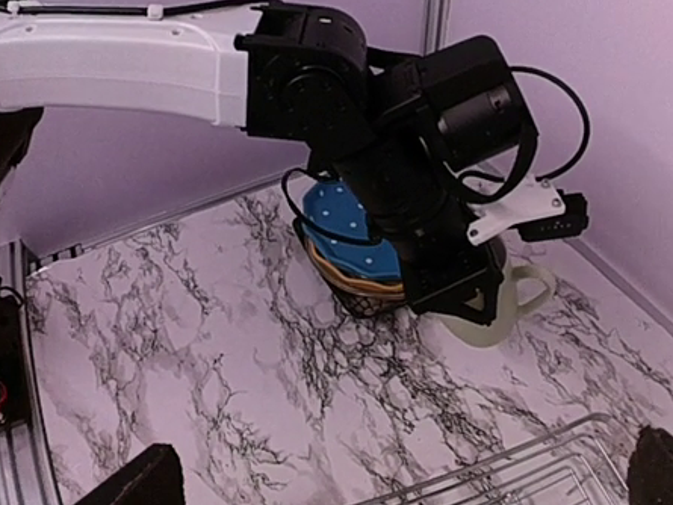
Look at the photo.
(1) How far from the tips of my gripper is the mug located at 475,334?
A. 36 centimeters
B. 19 centimeters
Solution: A.
